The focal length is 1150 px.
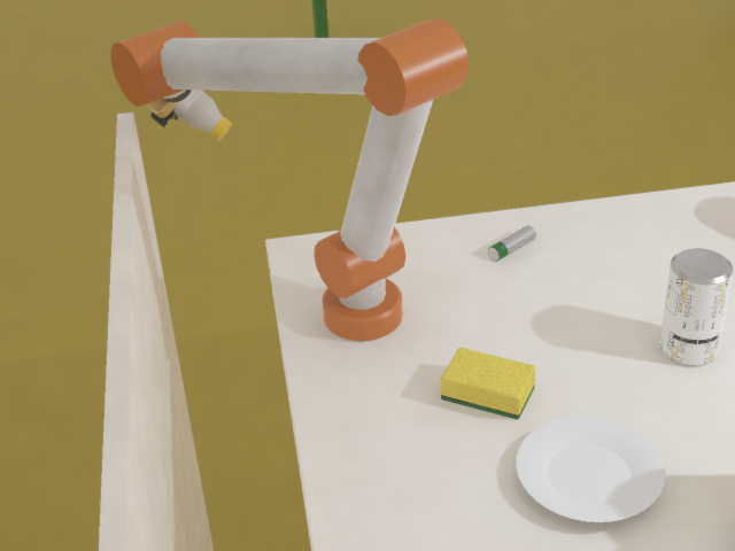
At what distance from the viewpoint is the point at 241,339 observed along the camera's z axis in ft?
8.497

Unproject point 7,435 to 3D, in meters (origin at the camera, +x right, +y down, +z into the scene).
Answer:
(-0.741, 0.330, 2.368)

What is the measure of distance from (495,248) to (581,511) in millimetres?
441

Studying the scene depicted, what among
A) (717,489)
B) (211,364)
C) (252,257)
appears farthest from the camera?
(252,257)

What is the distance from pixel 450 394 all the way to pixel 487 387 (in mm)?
46

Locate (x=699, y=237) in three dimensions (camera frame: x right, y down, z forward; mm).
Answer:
(435, -50, 1505)

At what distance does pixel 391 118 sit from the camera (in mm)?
1133

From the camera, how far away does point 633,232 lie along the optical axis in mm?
1520

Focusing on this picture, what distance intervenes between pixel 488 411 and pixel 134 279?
0.403 metres

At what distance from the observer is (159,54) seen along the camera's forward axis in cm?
123.4

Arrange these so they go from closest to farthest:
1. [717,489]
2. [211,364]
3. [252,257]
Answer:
[717,489] < [211,364] < [252,257]

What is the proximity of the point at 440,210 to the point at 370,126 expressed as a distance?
5.995ft

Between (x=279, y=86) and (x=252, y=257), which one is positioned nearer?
(x=279, y=86)

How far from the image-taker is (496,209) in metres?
2.976

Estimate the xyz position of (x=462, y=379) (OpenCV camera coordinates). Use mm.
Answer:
(103, 113, 1250)

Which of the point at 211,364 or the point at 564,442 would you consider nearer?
the point at 564,442

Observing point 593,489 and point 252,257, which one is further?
point 252,257

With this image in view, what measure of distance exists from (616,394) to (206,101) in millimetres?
659

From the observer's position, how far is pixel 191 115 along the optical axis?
4.993 ft

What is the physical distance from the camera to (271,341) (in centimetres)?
257.9

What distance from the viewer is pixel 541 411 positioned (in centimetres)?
125.1

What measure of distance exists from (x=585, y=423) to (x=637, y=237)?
1.254 feet

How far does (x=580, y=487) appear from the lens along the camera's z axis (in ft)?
3.784
